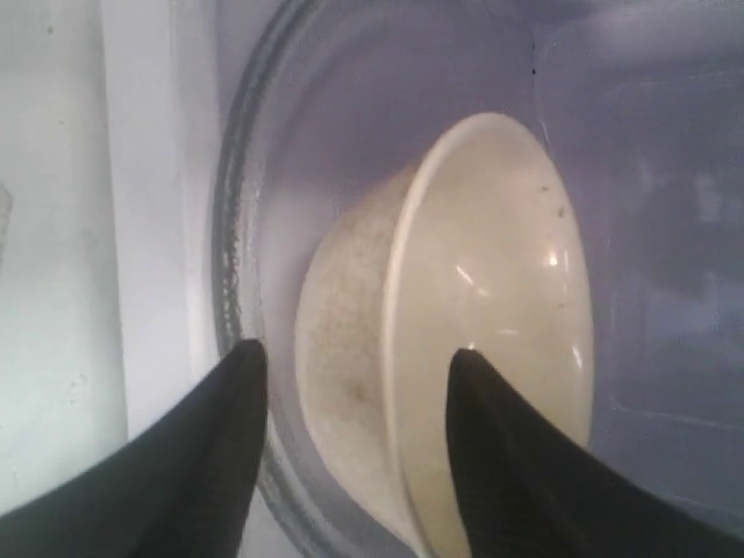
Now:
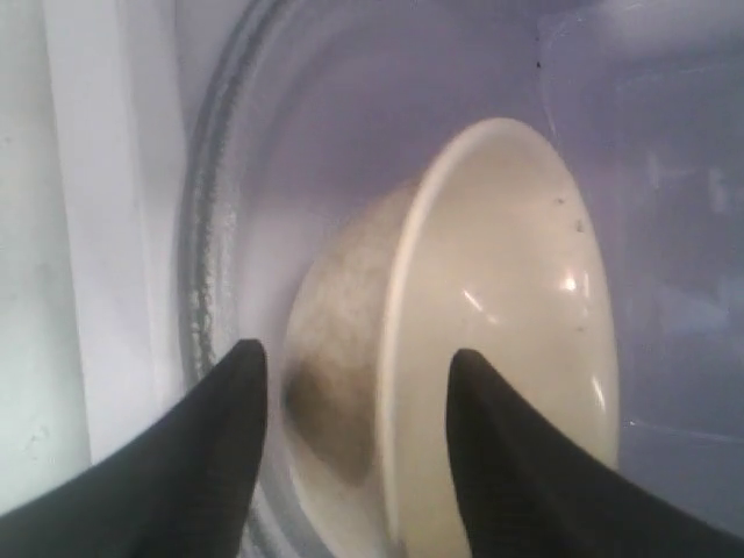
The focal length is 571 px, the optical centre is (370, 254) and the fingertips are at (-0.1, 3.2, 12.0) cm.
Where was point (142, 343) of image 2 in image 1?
[179, 297]
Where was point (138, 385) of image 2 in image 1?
[174, 336]
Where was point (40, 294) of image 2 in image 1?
[82, 257]
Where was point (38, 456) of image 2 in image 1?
[77, 400]
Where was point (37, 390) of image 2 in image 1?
[78, 342]
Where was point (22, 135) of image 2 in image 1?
[72, 115]
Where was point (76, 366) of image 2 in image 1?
[115, 325]
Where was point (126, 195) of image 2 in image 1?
[169, 167]
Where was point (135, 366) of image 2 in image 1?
[171, 319]
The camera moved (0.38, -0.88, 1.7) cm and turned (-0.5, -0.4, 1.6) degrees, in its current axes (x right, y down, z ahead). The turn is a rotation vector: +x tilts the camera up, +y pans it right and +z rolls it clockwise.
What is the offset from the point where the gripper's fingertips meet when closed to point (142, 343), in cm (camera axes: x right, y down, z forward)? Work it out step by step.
Same point in image 1: (179, 297)
Lens distortion: small
Without the rotation = (179, 297) rotated by (0.5, 0.4, -1.6) degrees = (185, 297)
Shift in y = 297 - 343 = -46 px
Pixels from centre = 297 - 254 = 43 px
Depth = (focal length * move down - pixels from centre * move ahead) / shift = (571 * (-0.88) - 43 * 1.7) / (-46) = (-502.48 - 73.1) / (-46) = -575.58 / (-46) = 12.5 cm
Right of the camera = (x - centre x) * depth / focal length = (142 - 370) * 12.5 / 571 = -5.0 cm
Down from the camera = (y - centre y) * depth / focal length = (343 - 254) * 12.5 / 571 = 1.9 cm
From the fingertips = (right, down, depth) - fingertips = (-5.0, 1.9, 12.5) - (-0.1, 3.2, 12.0) = (-4.9, -1.3, 0.5) cm
Between the fingers? maybe
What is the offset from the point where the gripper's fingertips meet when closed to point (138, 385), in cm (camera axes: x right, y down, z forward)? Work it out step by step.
Same point in image 1: (174, 336)
Lens distortion: small
Without the rotation = (174, 336) rotated by (0.5, 0.4, -1.6) degrees = (181, 336)
Shift in y = 336 - 385 = -49 px
Pixels from centre = 336 - 254 = 82 px
Depth = (focal length * move down - pixels from centre * move ahead) / shift = (571 * (-0.88) - 82 * 1.7) / (-49) = (-502.48 - 139.4) / (-49) = -641.88 / (-49) = 13.1 cm
Right of the camera = (x - centre x) * depth / focal length = (138 - 370) * 13.1 / 571 = -5.3 cm
Down from the camera = (y - centre y) * depth / focal length = (385 - 254) * 13.1 / 571 = 3.0 cm
From the fingertips = (right, down, depth) - fingertips = (-5.3, 3.0, 13.1) - (-0.1, 3.2, 12.0) = (-5.2, -0.2, 1.1) cm
Between the fingers? no
